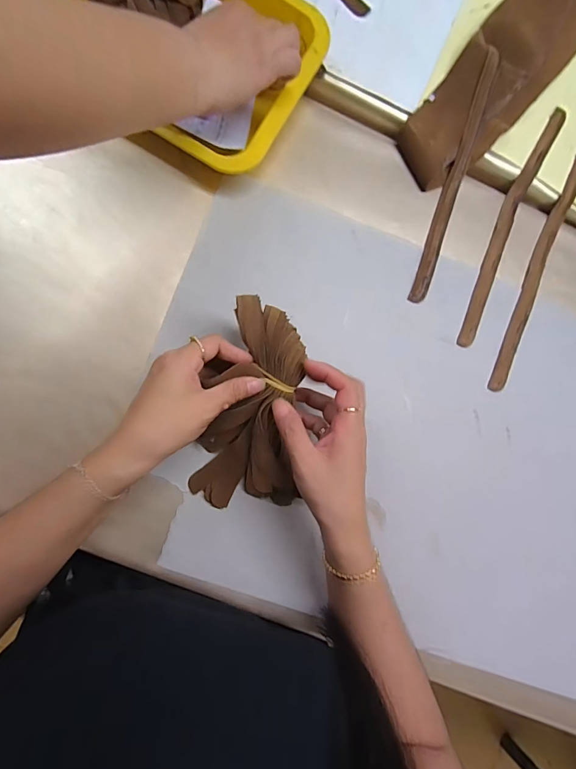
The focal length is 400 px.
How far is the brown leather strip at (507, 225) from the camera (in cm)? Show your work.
Edges: (557, 107), (457, 344)
Real span ~ 29.4 cm
Apparent span = sqrt((557 - 457)**2 + (344 - 107)**2) = 257 px
Distance = focal length * real span / apparent span = 400 * 29.4 / 257 = 45.8 cm
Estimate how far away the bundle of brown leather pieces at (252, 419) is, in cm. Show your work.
Edges: (238, 295), (227, 505)
Real span ~ 19.0 cm
Apparent span = sqrt((238 - 227)**2 + (505 - 295)**2) = 210 px
Distance = focal length * real span / apparent span = 400 * 19.0 / 210 = 36.2 cm
